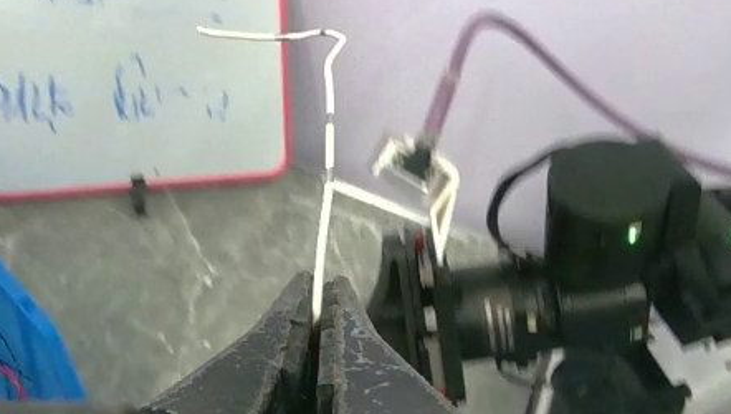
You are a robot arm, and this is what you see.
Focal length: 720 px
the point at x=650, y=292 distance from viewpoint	390 millimetres
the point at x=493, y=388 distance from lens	646 millimetres
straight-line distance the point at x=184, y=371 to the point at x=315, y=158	337 millimetres
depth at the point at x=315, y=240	753 millimetres
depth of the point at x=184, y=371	606 millimetres
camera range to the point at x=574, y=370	508 millimetres
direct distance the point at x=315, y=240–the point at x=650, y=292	419 millimetres
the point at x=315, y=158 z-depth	861 millimetres
